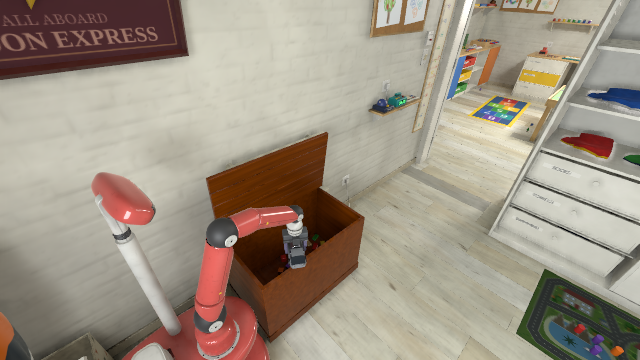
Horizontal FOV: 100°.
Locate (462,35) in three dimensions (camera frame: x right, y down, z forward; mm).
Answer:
(1276, -1294, 2422)

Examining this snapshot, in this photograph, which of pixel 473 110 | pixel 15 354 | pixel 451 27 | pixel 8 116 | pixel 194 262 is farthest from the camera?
pixel 473 110

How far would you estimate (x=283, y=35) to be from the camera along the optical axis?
1.273 meters

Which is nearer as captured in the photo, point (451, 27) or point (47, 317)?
point (47, 317)

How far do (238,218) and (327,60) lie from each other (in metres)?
1.074

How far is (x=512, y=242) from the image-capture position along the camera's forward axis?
2.057 meters

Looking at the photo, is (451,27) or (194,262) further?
(451,27)

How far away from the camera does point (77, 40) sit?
31.46 inches

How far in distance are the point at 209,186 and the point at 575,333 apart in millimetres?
2158

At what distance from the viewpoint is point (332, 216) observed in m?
1.831

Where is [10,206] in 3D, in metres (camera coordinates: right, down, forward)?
(-0.999, 0.086, 0.873)

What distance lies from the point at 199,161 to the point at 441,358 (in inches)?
62.66

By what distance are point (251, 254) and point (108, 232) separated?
75.1 centimetres

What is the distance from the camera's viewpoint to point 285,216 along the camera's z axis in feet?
3.452

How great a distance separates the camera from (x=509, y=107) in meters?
4.702

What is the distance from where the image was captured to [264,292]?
3.986ft

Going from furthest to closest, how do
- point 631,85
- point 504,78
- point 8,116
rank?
point 504,78, point 631,85, point 8,116

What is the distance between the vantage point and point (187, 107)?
111.7cm

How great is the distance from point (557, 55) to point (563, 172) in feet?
15.344

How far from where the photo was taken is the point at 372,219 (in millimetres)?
2288

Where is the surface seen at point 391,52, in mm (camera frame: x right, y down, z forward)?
(503, -897, 1904)

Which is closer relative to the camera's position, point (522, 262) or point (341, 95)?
point (341, 95)

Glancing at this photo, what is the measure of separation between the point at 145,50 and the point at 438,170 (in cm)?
279.8
